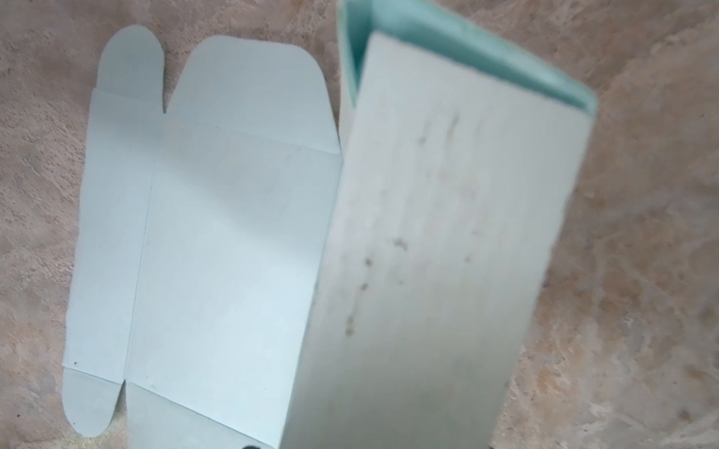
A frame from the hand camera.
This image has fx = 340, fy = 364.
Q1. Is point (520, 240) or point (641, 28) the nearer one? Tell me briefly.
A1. point (520, 240)

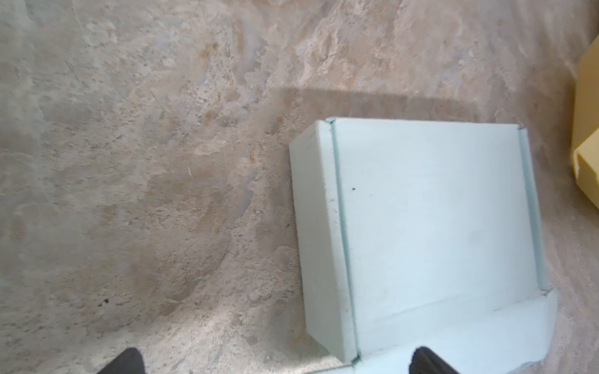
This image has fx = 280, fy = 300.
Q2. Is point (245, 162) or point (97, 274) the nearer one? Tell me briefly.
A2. point (97, 274)

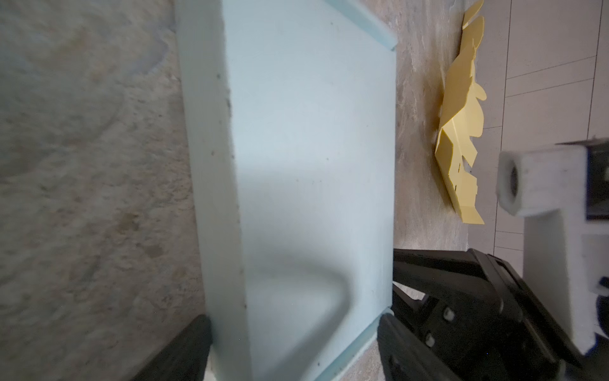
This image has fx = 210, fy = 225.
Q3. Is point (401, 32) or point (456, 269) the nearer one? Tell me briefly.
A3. point (456, 269)

